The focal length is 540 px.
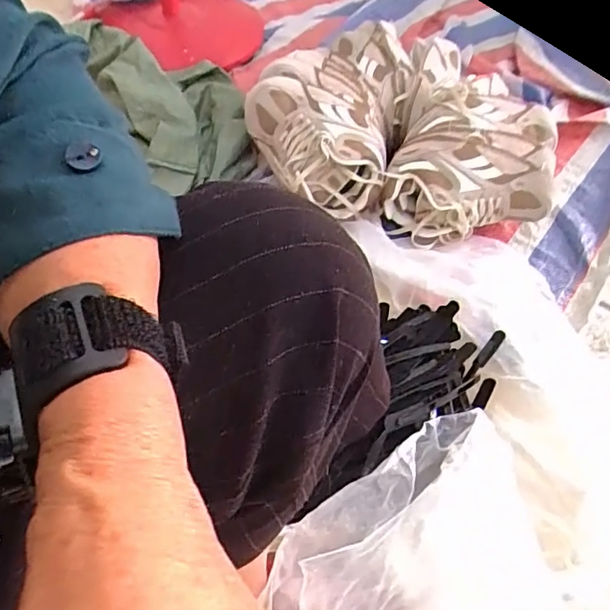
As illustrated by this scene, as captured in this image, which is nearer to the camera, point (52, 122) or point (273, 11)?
point (52, 122)

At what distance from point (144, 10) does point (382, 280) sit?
92.3 cm

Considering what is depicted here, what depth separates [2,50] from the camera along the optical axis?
0.192 meters

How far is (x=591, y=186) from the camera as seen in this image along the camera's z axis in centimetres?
92.8

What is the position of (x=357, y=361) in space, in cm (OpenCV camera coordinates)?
(2.5, 2.6, 24.9)

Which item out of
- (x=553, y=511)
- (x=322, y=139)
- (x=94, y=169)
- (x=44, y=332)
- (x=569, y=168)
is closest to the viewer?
(x=44, y=332)

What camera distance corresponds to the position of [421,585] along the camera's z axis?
1.485 feet

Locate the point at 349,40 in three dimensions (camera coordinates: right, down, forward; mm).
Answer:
(74, -439, 889)

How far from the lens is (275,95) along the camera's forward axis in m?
0.783

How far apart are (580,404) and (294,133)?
0.534 metres

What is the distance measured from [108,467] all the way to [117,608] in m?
0.032

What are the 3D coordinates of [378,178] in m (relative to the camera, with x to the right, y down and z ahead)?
(0.106, -0.182, 0.774)

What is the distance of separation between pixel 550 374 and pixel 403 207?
31.3 cm

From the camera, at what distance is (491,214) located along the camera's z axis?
790 mm

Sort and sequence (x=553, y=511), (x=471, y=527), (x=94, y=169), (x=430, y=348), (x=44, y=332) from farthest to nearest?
(x=430, y=348)
(x=553, y=511)
(x=471, y=527)
(x=94, y=169)
(x=44, y=332)

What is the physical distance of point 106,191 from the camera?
0.187 meters

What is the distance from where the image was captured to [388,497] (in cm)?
46.7

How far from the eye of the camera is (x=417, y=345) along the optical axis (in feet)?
2.218

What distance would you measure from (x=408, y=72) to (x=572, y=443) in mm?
606

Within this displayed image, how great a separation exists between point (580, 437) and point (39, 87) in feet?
2.164

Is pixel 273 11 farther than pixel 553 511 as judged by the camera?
Yes

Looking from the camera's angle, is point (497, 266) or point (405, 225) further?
point (405, 225)

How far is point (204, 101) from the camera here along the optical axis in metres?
1.023
